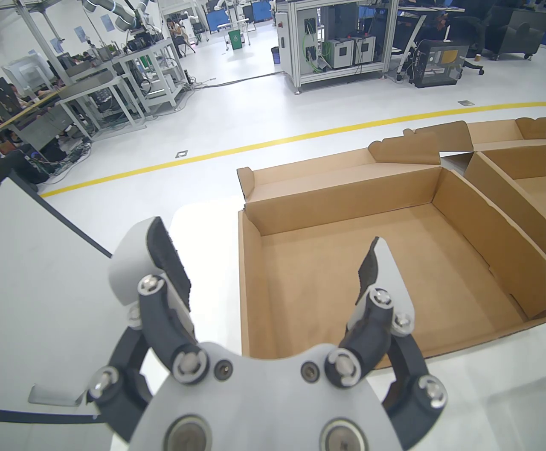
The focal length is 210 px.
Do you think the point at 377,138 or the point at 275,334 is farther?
the point at 377,138

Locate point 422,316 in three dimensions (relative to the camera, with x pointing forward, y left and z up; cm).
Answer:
(22.9, -18.4, -10.3)

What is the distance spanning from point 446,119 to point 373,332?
2.540 metres

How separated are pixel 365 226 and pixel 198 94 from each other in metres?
4.064

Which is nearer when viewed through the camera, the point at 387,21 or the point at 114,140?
the point at 387,21

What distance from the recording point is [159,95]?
3012mm

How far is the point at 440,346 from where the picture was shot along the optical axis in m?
0.206

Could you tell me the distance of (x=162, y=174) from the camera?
1.978m

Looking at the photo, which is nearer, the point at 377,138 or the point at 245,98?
the point at 377,138

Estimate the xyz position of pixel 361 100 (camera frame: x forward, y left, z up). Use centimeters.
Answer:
(223.7, -108.2, 143.8)

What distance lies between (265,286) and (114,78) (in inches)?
152.23

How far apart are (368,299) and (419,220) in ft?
1.021

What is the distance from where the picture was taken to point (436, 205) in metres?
0.321

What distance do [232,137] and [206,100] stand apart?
1.502 m

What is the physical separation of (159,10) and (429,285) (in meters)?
6.553

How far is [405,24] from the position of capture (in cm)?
214.7

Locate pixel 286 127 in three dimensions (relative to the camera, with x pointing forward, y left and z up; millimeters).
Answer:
(2121, -223, 1058)

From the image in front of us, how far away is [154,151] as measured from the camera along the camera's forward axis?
233.9 cm

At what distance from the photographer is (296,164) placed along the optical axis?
543mm

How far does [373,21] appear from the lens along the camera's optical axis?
2334 mm

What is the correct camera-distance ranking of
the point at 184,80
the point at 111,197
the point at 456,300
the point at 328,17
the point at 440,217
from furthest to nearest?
the point at 184,80
the point at 328,17
the point at 111,197
the point at 440,217
the point at 456,300

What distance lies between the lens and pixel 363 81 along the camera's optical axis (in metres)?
2.592

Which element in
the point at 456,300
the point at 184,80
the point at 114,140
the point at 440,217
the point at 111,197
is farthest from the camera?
the point at 184,80
